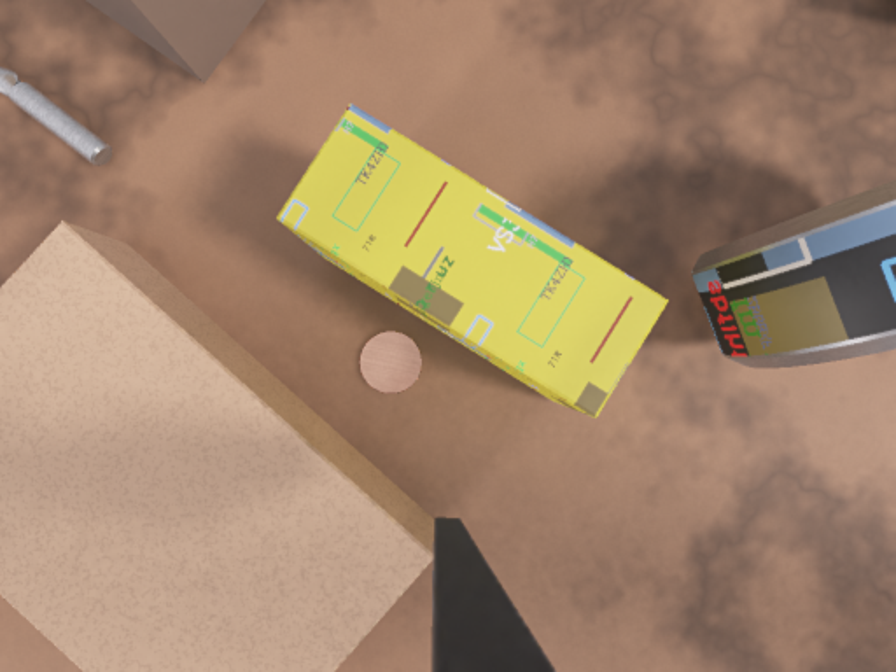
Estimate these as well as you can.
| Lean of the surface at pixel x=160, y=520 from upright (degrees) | 90 |
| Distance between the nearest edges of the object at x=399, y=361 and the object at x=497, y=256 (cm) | 0.8 |
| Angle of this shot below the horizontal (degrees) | 88 |
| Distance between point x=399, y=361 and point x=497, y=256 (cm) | 6.8 |
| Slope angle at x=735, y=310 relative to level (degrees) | 83 |
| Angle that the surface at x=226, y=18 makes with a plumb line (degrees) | 0 |
